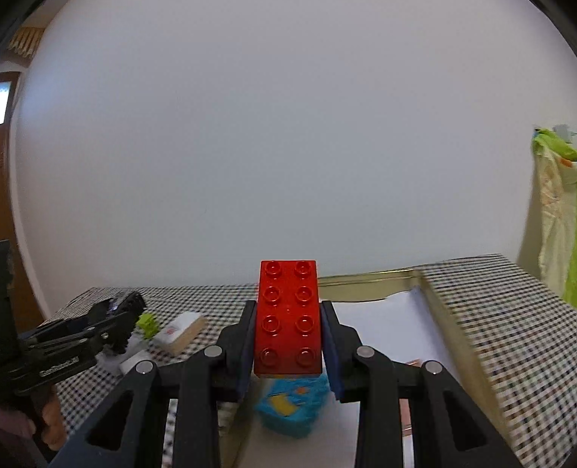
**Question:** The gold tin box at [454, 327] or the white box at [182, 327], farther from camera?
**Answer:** The white box.

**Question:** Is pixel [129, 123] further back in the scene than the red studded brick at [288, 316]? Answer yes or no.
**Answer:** Yes.

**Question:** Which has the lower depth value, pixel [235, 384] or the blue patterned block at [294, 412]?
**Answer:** Pixel [235, 384].

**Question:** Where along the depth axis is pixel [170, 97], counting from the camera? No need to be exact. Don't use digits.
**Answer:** Three hundred sixteen millimetres.

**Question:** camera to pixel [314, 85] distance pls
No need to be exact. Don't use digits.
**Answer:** Three hundred two millimetres.

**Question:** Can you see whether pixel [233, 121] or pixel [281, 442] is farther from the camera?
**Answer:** Pixel [233, 121].

